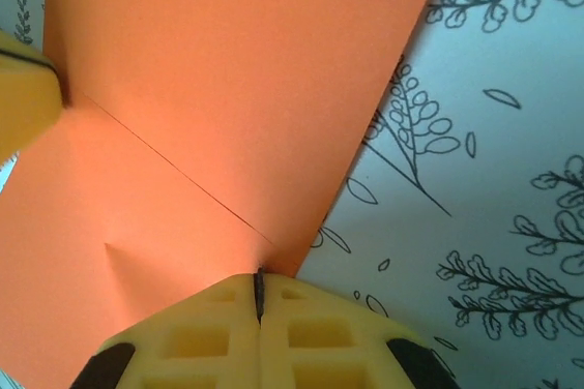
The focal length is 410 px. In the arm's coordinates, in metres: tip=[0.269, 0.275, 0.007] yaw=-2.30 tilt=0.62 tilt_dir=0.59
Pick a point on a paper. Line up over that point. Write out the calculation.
Paper: pixel (232, 48)
Where the gripper would land: (261, 294)
Error right in the picture ≈ -0.005 m
Error up in the picture ≈ 0.056 m
Picture right, in the arm's axes = (cos(yaw), sin(yaw)) = (cos(-2.30), sin(-2.30)) = (-0.666, -0.746)
Picture up, in the arm's axes = (-sin(yaw), cos(yaw)) = (0.746, -0.666)
Move = error right × picture right + error up × picture up = -0.005 × (-0.666, -0.746) + 0.056 × (0.746, -0.666) = (0.045, -0.034) m
Target = tip + move = (0.269, 0.275) + (0.045, -0.034) = (0.314, 0.241) m
Length of the move = √(0.045² + (-0.034)²) = 0.056 m
Already lined up (within 0.02 m)? 0.056 ≥ 0.02, so no
